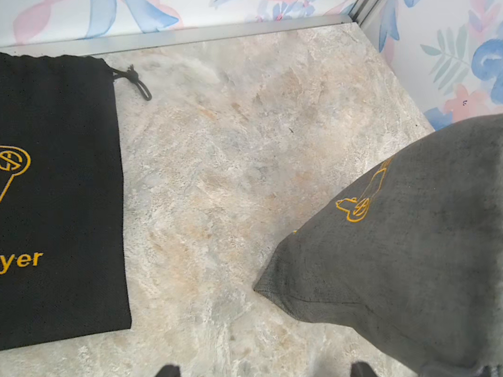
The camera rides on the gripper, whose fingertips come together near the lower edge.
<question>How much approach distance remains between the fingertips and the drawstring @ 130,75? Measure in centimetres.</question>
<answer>~30.4cm</answer>
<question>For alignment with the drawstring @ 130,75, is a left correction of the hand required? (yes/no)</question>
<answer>yes</answer>
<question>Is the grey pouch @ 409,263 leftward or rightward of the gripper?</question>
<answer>right</answer>
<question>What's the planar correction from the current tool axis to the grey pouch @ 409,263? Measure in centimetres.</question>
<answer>8.5cm right and 2.9cm down</answer>
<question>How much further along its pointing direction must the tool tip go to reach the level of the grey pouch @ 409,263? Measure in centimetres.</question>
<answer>~8.8cm</answer>
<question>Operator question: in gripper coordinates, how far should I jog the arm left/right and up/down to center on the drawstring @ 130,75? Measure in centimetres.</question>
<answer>15.0cm left and 4.3cm up</answer>
